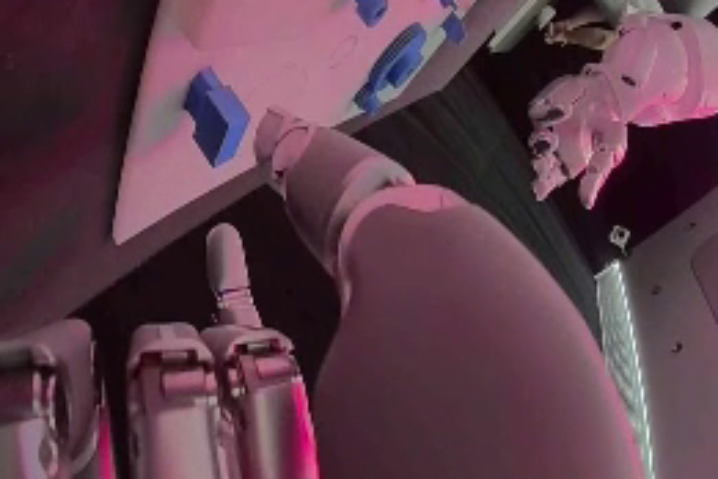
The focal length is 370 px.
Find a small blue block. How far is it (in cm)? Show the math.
Location: (218, 116)
Opposite edges: (195, 129), (237, 98)
Apparent span = √((237 − 195)² + (129 − 98)²) = 52 px
Physical span ≈ 1.9 cm
Depth = focal length × physical span / apparent span = 370 × 1.9 / 52 = 13.5 cm
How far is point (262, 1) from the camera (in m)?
0.104
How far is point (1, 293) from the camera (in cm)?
12.5
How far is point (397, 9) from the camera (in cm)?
22.5
